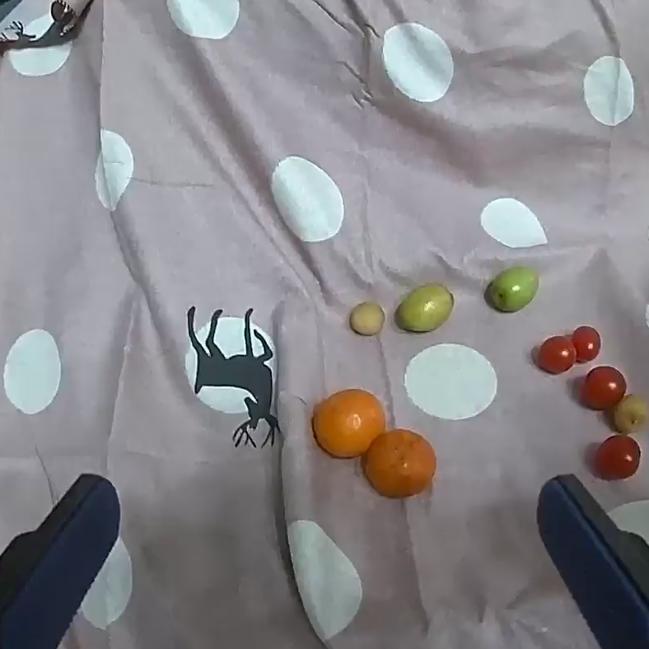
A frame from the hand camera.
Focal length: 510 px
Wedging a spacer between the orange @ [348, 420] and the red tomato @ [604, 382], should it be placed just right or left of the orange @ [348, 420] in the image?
right
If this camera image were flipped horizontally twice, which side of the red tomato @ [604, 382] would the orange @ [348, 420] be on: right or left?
left
